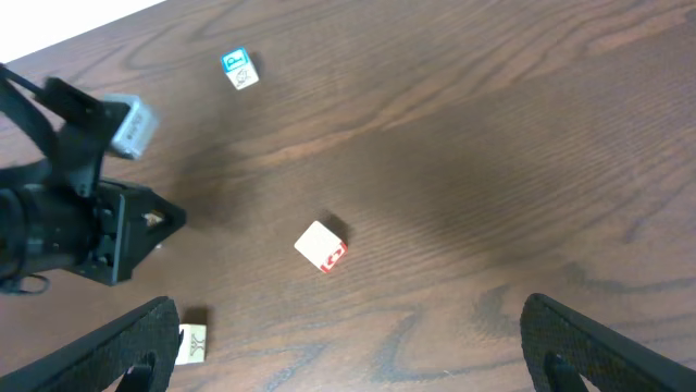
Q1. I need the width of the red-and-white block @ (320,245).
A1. ~0.038 m.

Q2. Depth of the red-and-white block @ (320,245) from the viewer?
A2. ~0.300 m.

